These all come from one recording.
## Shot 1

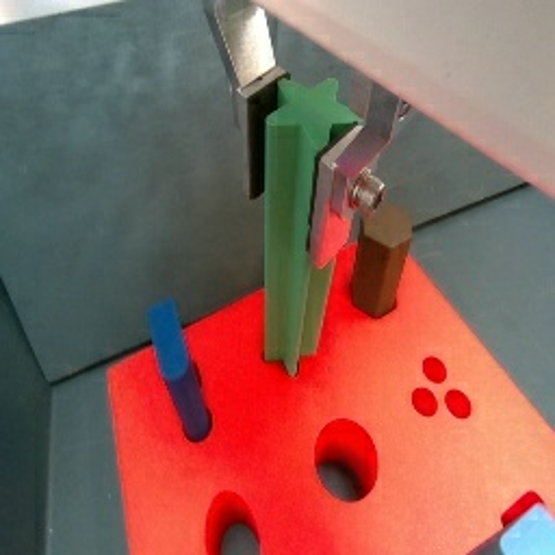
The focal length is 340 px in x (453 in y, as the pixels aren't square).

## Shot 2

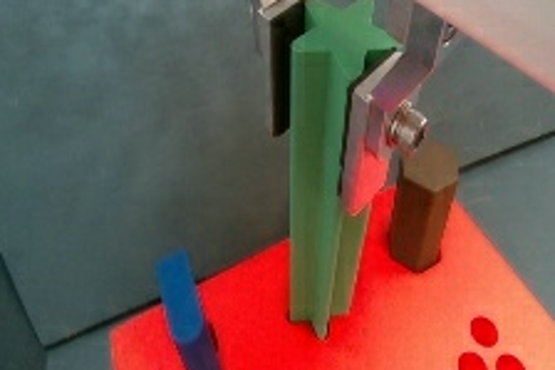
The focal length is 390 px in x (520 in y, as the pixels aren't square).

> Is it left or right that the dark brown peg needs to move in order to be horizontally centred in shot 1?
Left.
